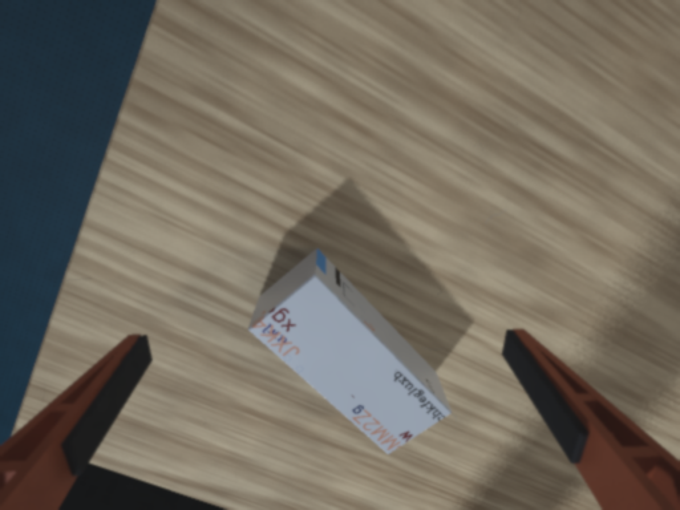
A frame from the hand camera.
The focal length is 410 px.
Where along the depth axis is the box at [349, 352], counting from the camera? [meters] 0.210 metres
Please determine how far apart the spot at pixel [555, 105] and the box at [349, 352] are. [meters] 0.162 metres
For this image, determine the depth of the spot at pixel [505, 478]. [meters] 0.297 metres
The spot at pixel [505, 478] and the spot at pixel [498, 407]: distance? [meters] 0.067 metres
